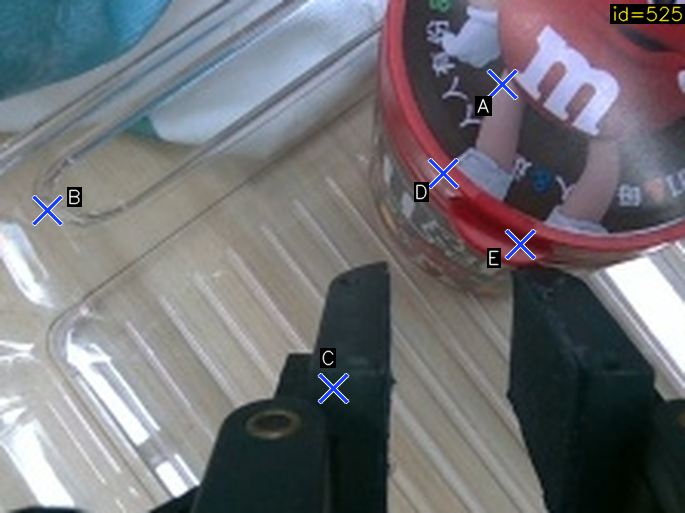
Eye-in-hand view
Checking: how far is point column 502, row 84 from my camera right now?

9.9 centimeters.

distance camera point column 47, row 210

18.0 centimeters.

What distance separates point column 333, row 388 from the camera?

7.5 centimeters.

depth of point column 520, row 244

10.3 centimeters.

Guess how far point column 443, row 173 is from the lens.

9.9 centimeters.

